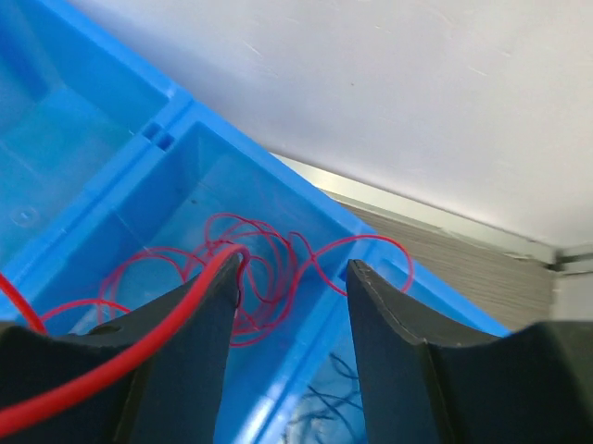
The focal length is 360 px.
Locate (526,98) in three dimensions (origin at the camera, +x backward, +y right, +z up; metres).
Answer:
(-0.235, 0.150, 0.081)

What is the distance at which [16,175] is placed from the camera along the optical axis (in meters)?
0.294

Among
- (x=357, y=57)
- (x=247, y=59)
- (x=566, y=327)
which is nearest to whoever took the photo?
(x=566, y=327)

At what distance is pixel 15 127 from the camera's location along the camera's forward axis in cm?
30.1

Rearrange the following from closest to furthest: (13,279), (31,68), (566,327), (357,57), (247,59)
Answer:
(566,327)
(13,279)
(357,57)
(247,59)
(31,68)

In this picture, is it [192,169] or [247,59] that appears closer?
[247,59]

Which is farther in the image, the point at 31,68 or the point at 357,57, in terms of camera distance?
the point at 31,68

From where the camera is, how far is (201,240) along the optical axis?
0.321 meters

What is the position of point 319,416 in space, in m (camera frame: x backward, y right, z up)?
(-0.310, 0.018, -0.168)

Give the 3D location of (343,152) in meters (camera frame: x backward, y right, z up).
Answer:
(-0.353, 0.044, 0.068)

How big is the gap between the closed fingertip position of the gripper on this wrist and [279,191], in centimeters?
10.8

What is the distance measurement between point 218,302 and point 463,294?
0.339 m

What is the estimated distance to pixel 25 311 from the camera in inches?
7.26

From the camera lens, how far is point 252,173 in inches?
9.91

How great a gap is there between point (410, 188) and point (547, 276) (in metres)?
0.204

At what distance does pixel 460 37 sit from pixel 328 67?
0.085 metres

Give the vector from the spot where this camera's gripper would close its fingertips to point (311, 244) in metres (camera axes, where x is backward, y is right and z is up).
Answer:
(-0.142, 0.014, -0.001)

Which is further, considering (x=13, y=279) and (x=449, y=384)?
(x=13, y=279)

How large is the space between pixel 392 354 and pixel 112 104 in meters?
0.307

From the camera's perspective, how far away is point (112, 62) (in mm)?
236

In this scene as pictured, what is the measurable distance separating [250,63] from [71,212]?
15.7 cm

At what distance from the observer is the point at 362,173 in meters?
0.385

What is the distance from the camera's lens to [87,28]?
228 millimetres

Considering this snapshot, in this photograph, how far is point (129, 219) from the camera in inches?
9.45

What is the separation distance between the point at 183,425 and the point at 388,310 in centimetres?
5.5

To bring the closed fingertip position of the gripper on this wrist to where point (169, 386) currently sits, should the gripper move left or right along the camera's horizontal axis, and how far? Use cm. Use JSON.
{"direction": "left", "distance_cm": 2.3}

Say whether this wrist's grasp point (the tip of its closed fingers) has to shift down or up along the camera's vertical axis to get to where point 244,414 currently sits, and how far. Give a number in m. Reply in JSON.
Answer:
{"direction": "down", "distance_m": 0.094}
